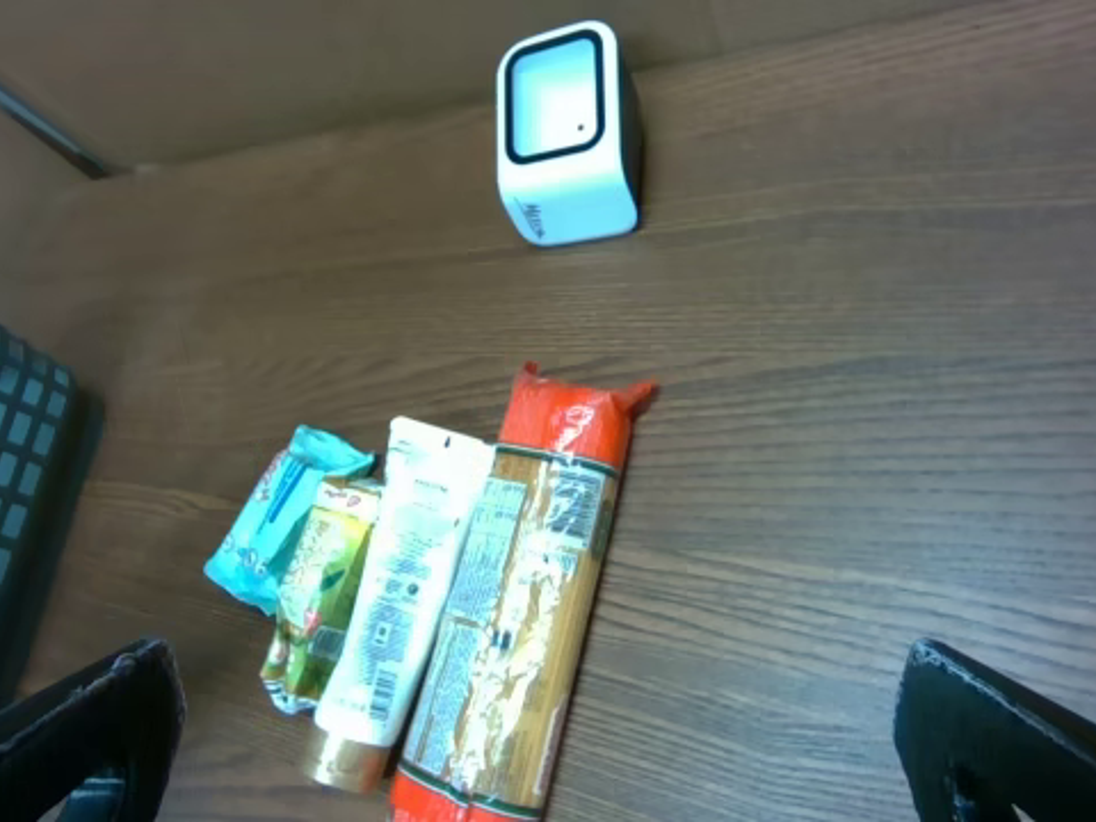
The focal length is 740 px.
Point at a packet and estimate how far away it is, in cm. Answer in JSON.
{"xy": [325, 569], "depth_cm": 44.6}
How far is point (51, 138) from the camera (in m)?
0.994
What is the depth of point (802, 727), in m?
0.346
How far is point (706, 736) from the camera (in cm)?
36.2
